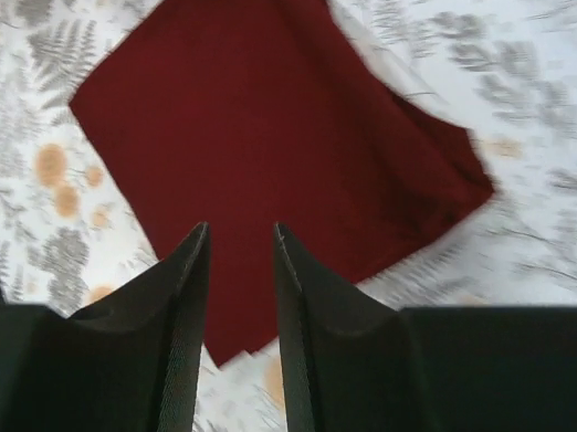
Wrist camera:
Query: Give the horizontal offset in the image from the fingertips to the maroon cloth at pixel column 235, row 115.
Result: 0.006 metres to the left
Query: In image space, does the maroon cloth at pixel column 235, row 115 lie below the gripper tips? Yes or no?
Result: no
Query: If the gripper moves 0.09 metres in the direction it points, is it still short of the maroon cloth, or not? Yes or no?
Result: yes
